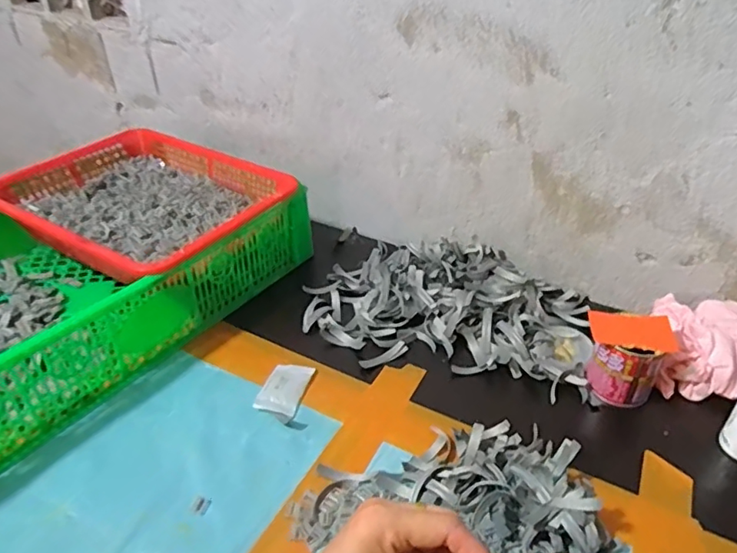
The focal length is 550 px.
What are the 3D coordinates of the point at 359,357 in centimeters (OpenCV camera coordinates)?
(-0.8, 8.6, 58.6)

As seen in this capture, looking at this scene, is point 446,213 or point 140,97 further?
point 140,97

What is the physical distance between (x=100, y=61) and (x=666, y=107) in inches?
33.17

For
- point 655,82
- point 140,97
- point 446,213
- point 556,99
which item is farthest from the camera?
point 140,97

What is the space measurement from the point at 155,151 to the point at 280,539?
562 millimetres

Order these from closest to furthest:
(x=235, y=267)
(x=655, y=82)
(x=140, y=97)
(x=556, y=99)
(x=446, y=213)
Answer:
1. (x=655, y=82)
2. (x=556, y=99)
3. (x=235, y=267)
4. (x=446, y=213)
5. (x=140, y=97)

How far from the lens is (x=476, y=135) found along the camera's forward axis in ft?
2.105

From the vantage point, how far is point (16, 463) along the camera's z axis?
0.486 meters

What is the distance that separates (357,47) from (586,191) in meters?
0.320

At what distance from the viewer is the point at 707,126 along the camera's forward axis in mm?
512

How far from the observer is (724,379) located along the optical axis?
506 millimetres

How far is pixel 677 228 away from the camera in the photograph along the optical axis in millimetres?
573

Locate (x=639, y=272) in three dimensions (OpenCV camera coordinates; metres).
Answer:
(0.323, -0.005, 0.620)

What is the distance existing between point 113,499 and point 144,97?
25.60 inches

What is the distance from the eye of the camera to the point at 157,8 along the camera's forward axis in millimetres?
790

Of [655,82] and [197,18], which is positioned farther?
[197,18]

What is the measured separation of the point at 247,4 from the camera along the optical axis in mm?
708

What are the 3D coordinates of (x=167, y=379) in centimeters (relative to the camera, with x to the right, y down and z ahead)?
(-19.7, 10.3, 57.0)

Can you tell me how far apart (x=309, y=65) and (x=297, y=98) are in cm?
5.1

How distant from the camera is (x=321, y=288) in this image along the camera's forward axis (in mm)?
680

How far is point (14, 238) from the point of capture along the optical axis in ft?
2.360

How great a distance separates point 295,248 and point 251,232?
0.088 meters

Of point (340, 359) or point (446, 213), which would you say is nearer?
point (340, 359)
